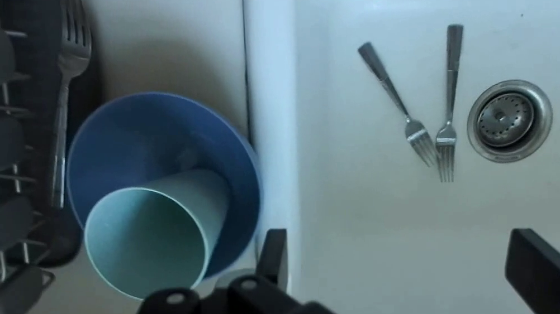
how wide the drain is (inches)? ~4 inches
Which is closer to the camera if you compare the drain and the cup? the cup
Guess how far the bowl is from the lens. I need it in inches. ~15 inches
